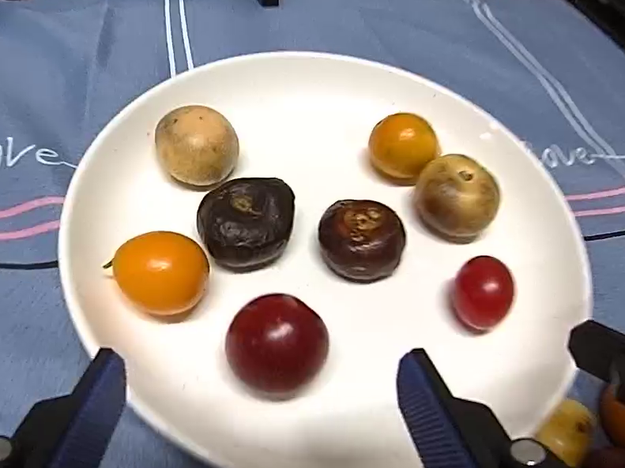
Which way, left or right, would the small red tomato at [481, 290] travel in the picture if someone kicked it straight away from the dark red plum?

Right.

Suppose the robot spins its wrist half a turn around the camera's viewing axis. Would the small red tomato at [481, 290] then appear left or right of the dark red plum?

Left.

